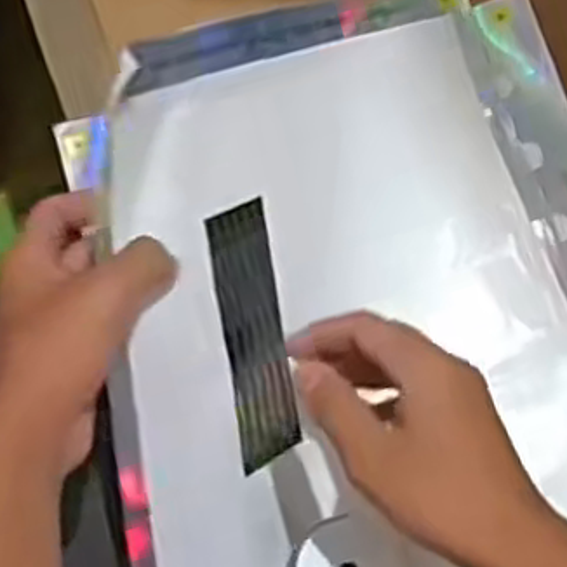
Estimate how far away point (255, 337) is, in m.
0.607
